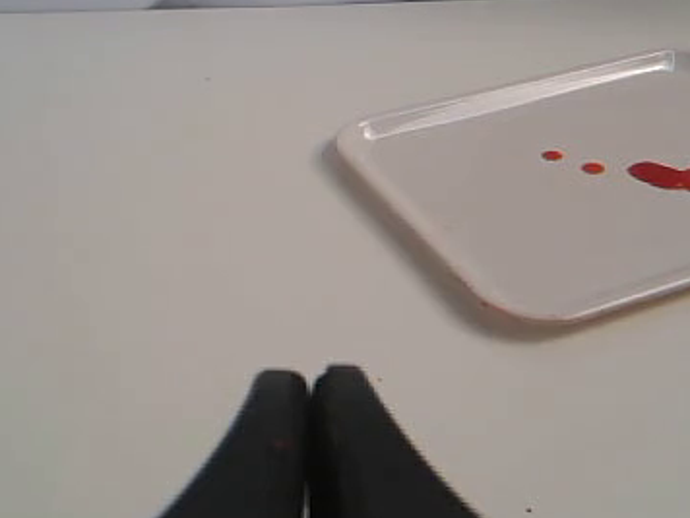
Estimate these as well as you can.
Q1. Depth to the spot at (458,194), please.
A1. Close to 47.3 cm.

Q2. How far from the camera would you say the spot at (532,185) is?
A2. The depth is 48.1 cm.

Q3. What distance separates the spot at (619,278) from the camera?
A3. It's roughly 41.8 cm from the lens.

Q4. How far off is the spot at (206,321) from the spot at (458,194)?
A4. It comes to 15.1 cm.

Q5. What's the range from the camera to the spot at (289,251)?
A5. About 43.1 cm.

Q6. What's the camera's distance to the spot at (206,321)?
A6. 39.0 cm or so.

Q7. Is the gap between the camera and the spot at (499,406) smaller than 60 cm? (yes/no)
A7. Yes

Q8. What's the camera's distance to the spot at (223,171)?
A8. Approximately 48.7 cm.

